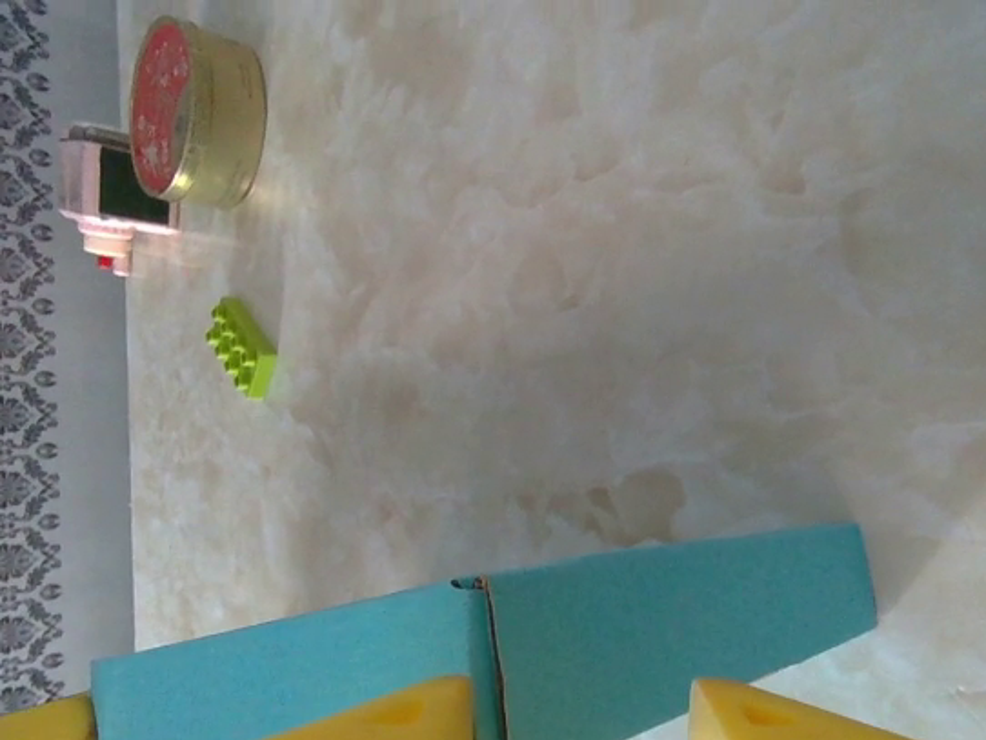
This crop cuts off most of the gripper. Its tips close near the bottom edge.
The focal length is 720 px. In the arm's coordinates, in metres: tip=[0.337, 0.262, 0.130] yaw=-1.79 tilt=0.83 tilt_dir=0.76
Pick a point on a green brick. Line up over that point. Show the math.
Green brick: pixel (248, 355)
Where the gripper would land: (901, 572)
Gap right in the picture ≈ -0.344 m
Gap up in the picture ≈ 0.079 m
Picture right, in the arm's axes = (cos(yaw), sin(yaw)) = (cos(-1.79), sin(-1.79)) = (-0.217, -0.976)
Picture up, in the arm's axes = (-sin(yaw), cos(yaw)) = (0.976, -0.217)
Move = gap right · picture right + gap up · picture up = -0.344 · (-0.217, -0.976) + 0.079 · (0.976, -0.217) = (0.152, 0.319) m
Target = tip + move = (0.337, 0.262) + (0.152, 0.319) = (0.489, 0.581) m
Distance to move = √(0.152² + 0.319²) = 0.353 m
Lined up before moving (within 0.02 m)? 0.353 ≥ 0.02, so no
